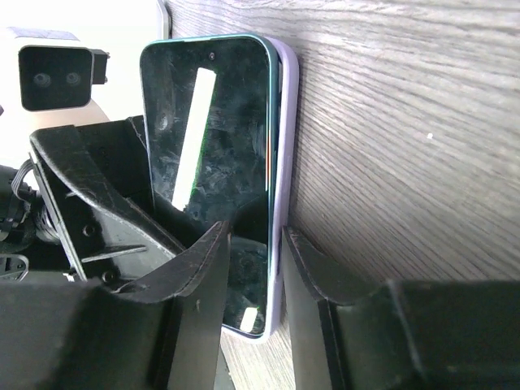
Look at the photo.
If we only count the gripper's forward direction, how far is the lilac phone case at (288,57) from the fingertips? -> I'd say 3.8 cm.
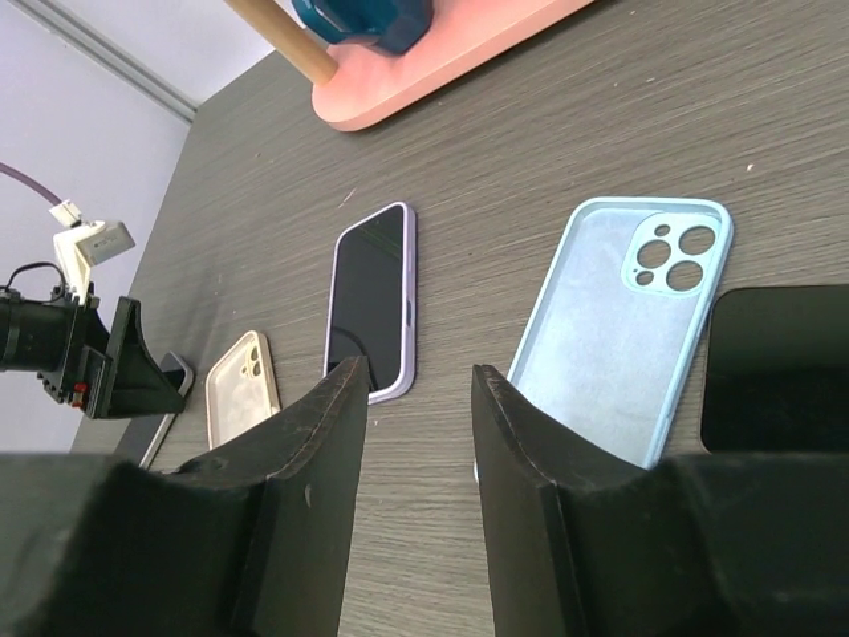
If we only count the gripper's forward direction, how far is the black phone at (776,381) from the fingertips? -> I'd say 2.9 cm.
